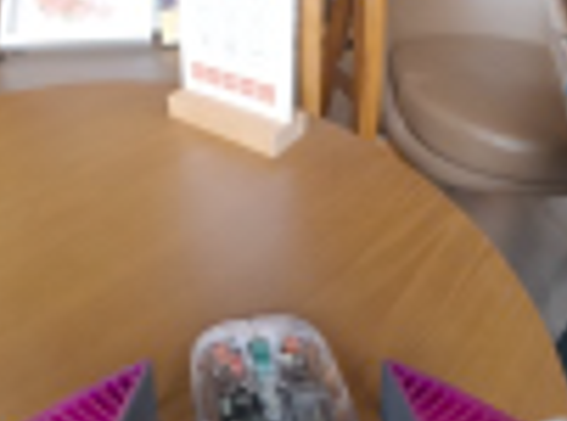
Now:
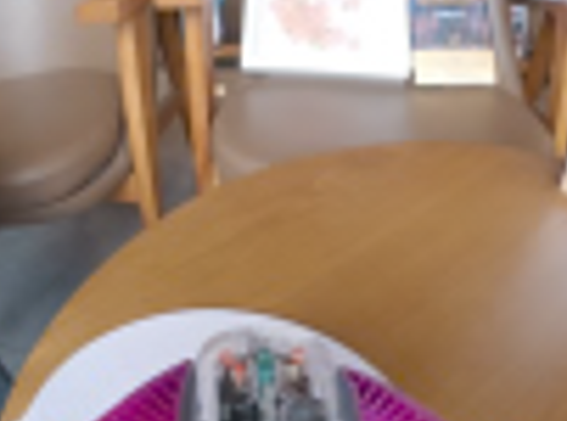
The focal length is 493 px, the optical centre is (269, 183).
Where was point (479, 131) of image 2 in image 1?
hidden
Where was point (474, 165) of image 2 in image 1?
[88, 100]
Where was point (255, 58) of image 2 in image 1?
[12, 36]
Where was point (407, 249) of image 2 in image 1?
out of view
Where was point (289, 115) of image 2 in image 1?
[18, 84]
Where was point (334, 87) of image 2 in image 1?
[76, 54]
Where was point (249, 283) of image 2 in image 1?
out of view
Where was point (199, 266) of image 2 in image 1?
out of view
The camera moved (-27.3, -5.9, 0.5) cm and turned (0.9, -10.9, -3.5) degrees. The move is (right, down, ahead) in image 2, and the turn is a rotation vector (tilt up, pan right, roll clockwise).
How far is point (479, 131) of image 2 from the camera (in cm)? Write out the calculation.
In image 1: hidden, so can't triangulate
Estimated depth ≈ 68.6 cm
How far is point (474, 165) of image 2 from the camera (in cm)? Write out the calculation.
In image 1: (88, 100)
Lens distortion: too large to triangulate
Estimated depth ≈ 44.3 cm
